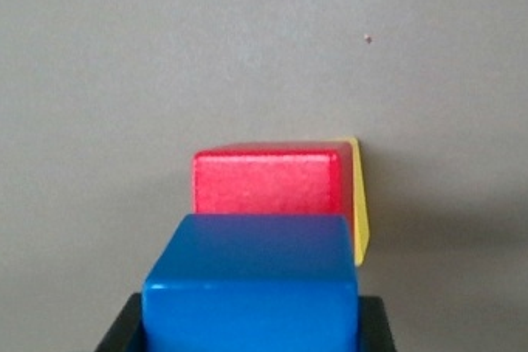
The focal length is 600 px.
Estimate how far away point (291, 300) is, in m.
0.134
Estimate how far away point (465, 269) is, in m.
0.278
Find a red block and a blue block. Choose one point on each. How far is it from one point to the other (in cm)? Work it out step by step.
Red block: pixel (259, 177), depth ~ 18.7 cm
Blue block: pixel (250, 293), depth ~ 13.4 cm
Difference in the image plane ~ 2.0 cm
Depth difference = 18.7 - 13.4 = 5.3 cm
Total distance = sqrt(difference in the image plane**2 + depth difference**2) = sqrt(2.0**2 + 5.3**2) = 5.7 cm
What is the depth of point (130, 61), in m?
0.303
